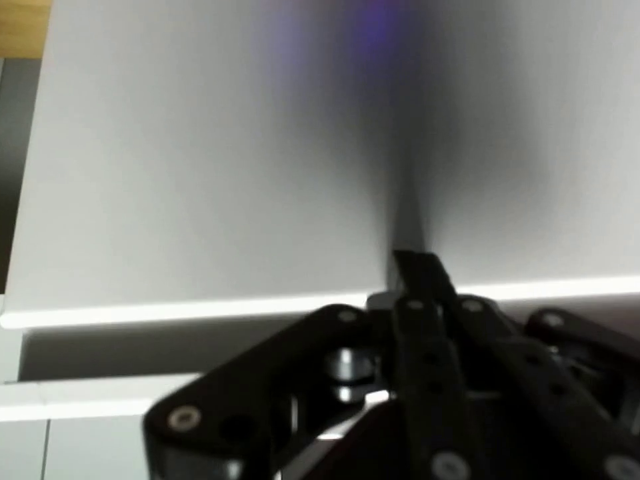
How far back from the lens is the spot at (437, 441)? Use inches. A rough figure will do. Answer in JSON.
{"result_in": 3}

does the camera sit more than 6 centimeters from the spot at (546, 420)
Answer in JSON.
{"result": true}

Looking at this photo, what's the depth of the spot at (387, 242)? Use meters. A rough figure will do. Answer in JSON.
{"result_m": 0.18}

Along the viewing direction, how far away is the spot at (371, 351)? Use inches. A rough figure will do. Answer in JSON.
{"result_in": 5}

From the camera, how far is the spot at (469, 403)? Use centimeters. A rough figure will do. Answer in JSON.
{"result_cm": 9}

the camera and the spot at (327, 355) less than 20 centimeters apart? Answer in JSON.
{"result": true}

